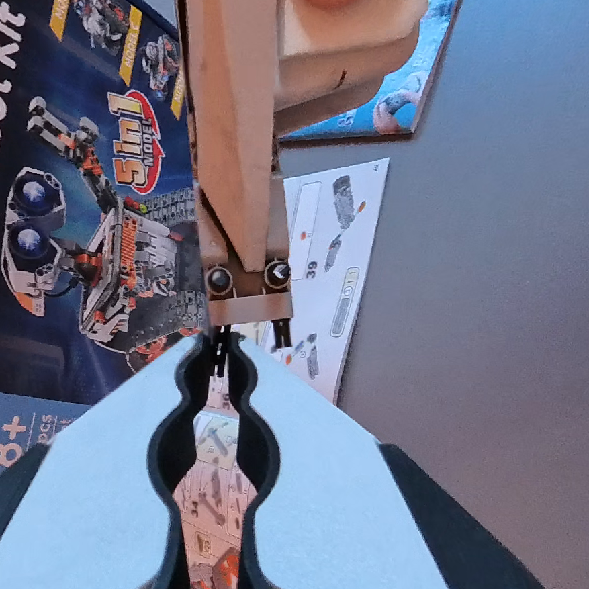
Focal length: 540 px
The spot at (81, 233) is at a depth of 0.329 metres.
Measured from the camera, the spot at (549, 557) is 0.251 metres away.
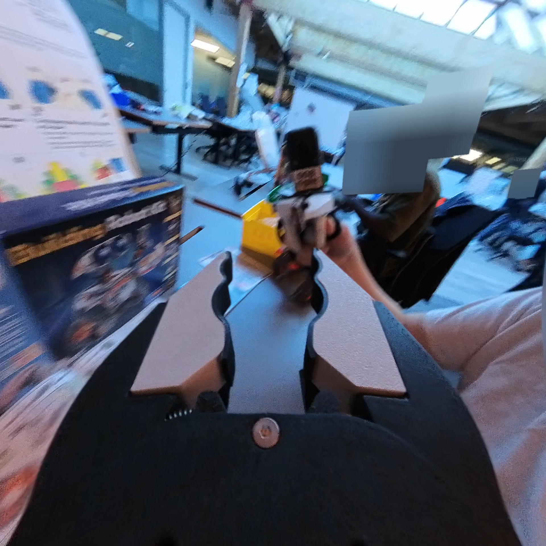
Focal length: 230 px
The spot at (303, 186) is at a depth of 0.339 metres.
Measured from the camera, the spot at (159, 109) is 2.369 metres away.
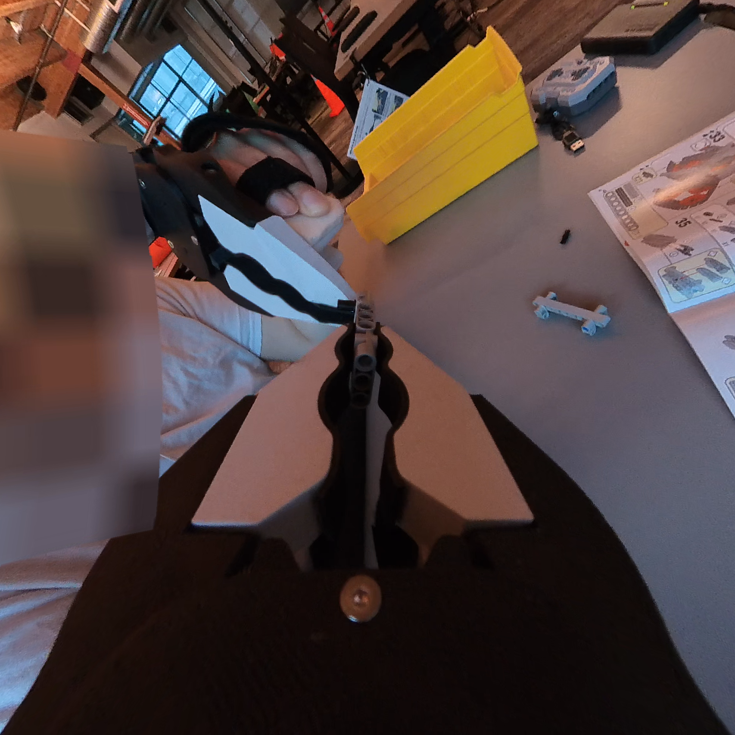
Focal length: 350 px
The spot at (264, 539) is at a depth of 0.064 metres.
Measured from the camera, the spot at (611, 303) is 0.307 metres away.
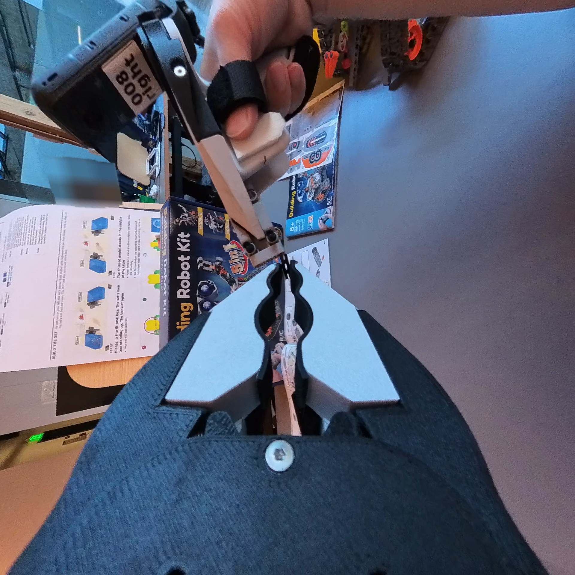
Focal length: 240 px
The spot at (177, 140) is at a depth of 1.874 metres.
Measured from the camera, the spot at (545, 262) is 0.209 metres away.
